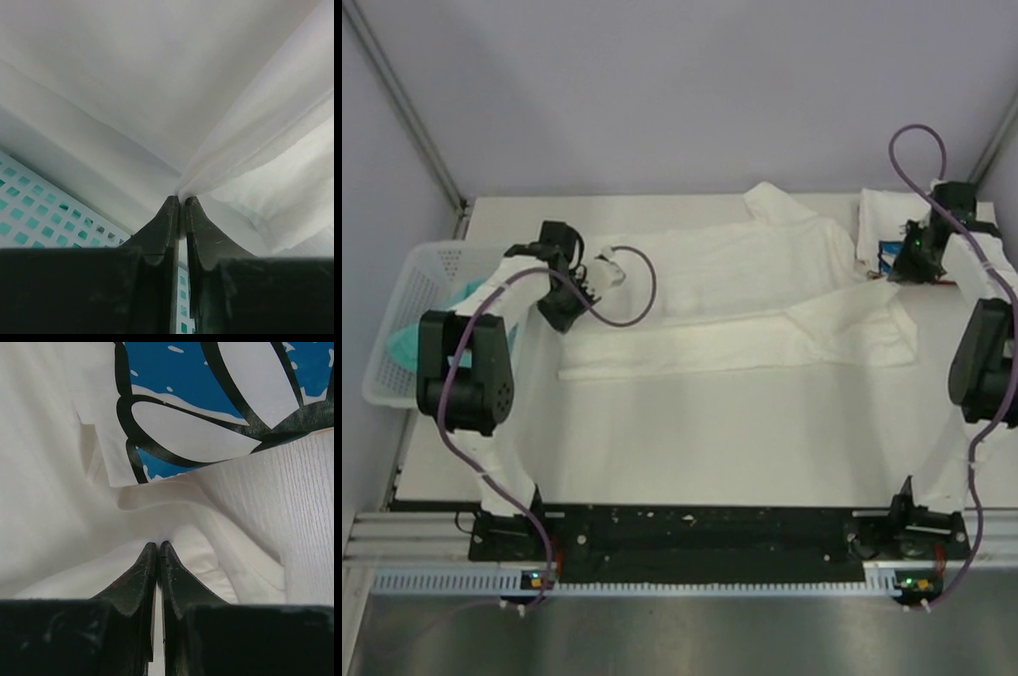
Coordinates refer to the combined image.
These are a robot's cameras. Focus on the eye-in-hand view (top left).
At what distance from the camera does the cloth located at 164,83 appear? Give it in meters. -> about 0.149 m
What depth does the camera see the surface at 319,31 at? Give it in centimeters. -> about 12.0 cm
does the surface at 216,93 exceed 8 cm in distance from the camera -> yes
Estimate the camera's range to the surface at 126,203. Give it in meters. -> about 0.216 m
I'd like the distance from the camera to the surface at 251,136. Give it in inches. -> about 6.2 in
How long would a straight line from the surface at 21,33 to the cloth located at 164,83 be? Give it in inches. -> about 3.2 in
